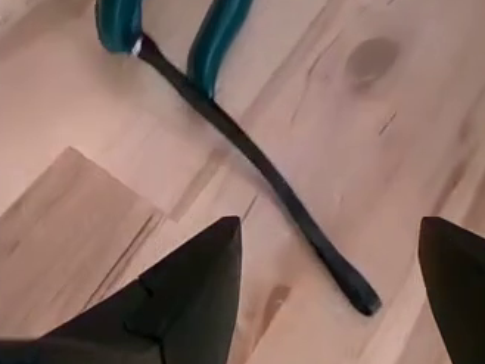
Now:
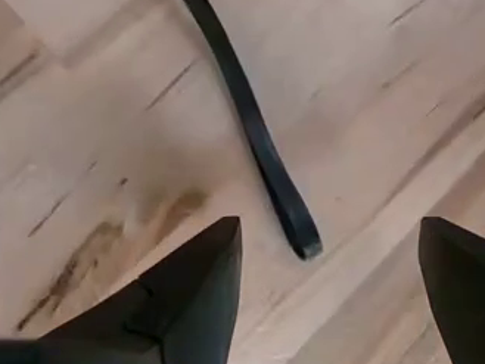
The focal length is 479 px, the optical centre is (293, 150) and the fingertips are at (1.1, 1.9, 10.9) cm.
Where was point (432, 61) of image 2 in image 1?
[413, 154]
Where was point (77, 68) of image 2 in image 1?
[180, 220]
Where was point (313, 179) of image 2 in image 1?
[359, 257]
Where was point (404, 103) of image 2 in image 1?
[403, 188]
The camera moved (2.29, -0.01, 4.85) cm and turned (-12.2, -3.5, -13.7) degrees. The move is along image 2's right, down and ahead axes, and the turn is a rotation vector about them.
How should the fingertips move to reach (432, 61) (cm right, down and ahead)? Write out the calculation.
Same point in image 1: (413, 154)
Lens distortion: small
Without the rotation = (413, 154) rotated by (12.2, 3.5, 13.7) degrees = (454, 84)
Disparity in y = 84 - 61 = 23 px
Pixels from centre = 84 - 150 = -66 px
Depth = (focal length · move down - pixels from centre · move ahead) / disparity = (479 · (-0.01) - (-66) · 4.85) / 23 = (-4.79 - (-320.1)) / 23 = 315.31 / 23 = 13.7 cm
Right of the camera = (x - centre x) · depth / focal length = (432 - 293) · 13.7 / 479 = 4.0 cm
Down from the camera = (y - centre y) · depth / focal length = (61 - 150) · 13.7 / 479 = -2.5 cm
From the fingertips = (right, down, depth) - fingertips = (4.0, -2.5, 13.7) - (1.1, 1.9, 10.9) = (2.9, -4.4, 2.8) cm
Between the fingers? no
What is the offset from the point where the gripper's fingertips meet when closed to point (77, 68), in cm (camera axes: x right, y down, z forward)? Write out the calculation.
Same point in image 1: (180, 220)
Lens distortion: small
Without the rotation = (180, 220) rotated by (12.2, 3.5, 13.7) degrees = (210, 93)
Disparity in x = 210 - 77 = 133 px
Pixels from centre = 210 - 293 = -83 px
Depth = (focal length · move right - pixels from centre · move ahead) / disparity = (479 · 2.29 - (-83) · 4.85) / 133 = (1096.91 - (-402.55)) / 133 = 1499.46 / 133 = 11.3 cm
Right of the camera = (x - centre x) · depth / focal length = (77 - 293) · 11.3 / 479 = -5.1 cm
Down from the camera = (y - centre y) · depth / focal length = (68 - 150) · 11.3 / 479 = -1.9 cm
From the fingertips = (right, down, depth) - fingertips = (-5.1, -1.9, 11.3) - (1.1, 1.9, 10.9) = (-6.2, -3.8, 0.4) cm
Between the fingers? no
